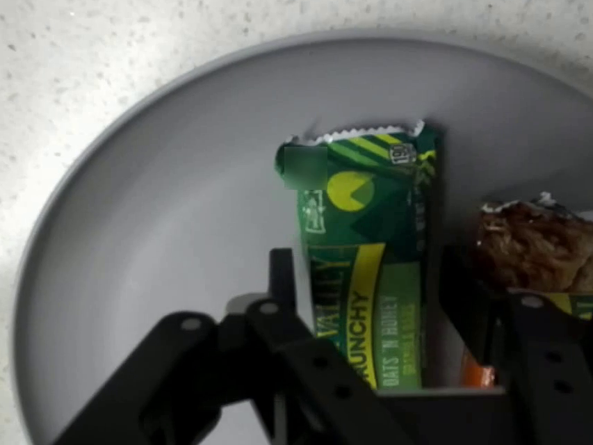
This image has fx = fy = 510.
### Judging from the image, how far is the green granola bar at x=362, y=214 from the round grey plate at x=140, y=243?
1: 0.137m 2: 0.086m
2: 0.086m

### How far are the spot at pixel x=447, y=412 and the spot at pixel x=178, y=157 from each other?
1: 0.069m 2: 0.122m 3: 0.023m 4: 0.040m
2: 0.122m

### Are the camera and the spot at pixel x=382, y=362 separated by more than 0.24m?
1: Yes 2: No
2: No

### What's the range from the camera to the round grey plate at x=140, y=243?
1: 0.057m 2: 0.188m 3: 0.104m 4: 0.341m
2: 0.188m

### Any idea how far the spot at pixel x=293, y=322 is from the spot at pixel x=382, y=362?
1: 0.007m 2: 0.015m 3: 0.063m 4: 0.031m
3: 0.063m

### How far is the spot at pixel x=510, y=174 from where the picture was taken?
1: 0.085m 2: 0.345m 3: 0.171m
3: 0.171m

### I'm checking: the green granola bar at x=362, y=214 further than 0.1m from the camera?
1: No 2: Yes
2: Yes

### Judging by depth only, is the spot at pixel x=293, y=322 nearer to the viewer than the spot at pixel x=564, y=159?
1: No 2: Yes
2: Yes

